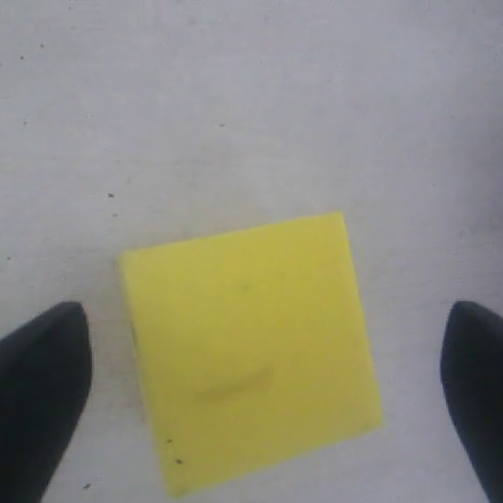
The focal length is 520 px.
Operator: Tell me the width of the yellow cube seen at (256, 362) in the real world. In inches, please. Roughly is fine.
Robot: I'd put it at 2 inches.
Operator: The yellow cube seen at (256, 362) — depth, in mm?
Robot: I'd say 130 millimetres.
